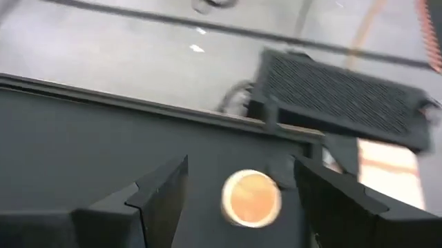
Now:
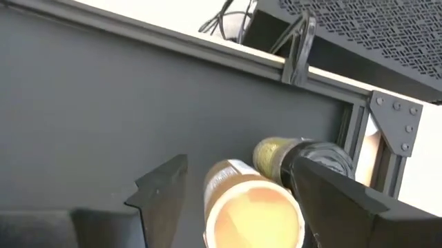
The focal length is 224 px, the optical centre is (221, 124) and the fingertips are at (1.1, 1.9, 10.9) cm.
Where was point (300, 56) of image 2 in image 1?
[270, 117]
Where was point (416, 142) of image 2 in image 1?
[364, 166]
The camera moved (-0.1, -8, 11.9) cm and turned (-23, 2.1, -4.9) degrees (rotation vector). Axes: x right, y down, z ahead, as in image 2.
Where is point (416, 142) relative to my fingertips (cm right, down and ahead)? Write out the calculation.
In image 1: (364, 166)
Lens distortion: small
With the camera's turn undone = (364, 166) rotated by (23, -2.1, 4.9) degrees = (352, 87)
Disparity in x = 352 - 416 = -64 px
Pixels from centre = 352 - 221 = 131 px
Depth = (focal length * move right - pixels from centre * move ahead) / disparity = (224 * (-0.1) - 131 * 11.9) / (-64) = (-22.4 - 1558.9) / (-64) = -1581.3 / (-64) = 24.7 cm
Right of the camera ≈ 21.7 cm
Down from the camera ≈ 1.9 cm
Offset = (right, down, depth) - fingertips = (21.7, 1.9, 24.7) - (1.1, 1.9, 10.9) = (20.6, 0.0, 13.8) cm
Between the fingers? no
